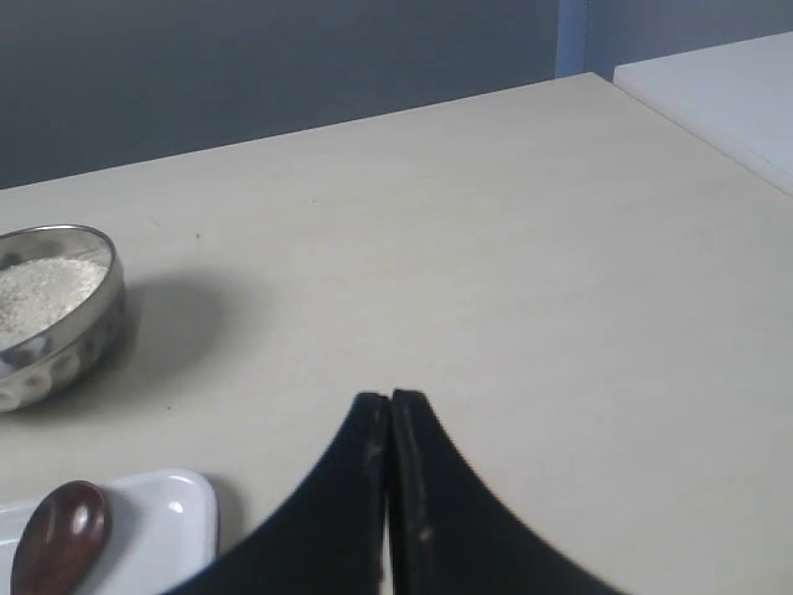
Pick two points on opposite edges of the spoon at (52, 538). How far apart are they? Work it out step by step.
Real size ≈ 3.7 cm
Edges: (26, 526), (95, 560)
Apparent size = √((95 - 26)² + (560 - 526)²) = 77 px
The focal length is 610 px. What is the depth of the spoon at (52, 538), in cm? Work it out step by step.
Depth = focal length · real size / apparent size = 610 · 3.7 / 77 = 29.3 cm
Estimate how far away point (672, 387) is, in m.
0.327
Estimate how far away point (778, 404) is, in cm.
31.0
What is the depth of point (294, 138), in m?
0.645
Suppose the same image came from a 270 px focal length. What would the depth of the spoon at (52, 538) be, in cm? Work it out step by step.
Depth = focal length · real size / apparent size = 270 · 3.7 / 77 = 13.0 cm
